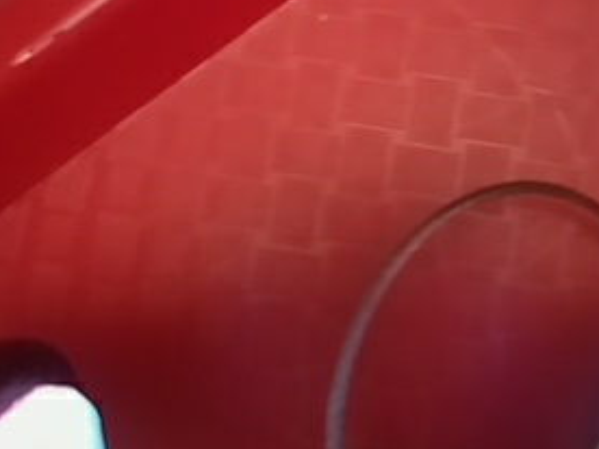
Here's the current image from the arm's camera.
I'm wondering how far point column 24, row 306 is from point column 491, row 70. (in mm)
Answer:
76
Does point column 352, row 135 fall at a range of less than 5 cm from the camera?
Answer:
Nope
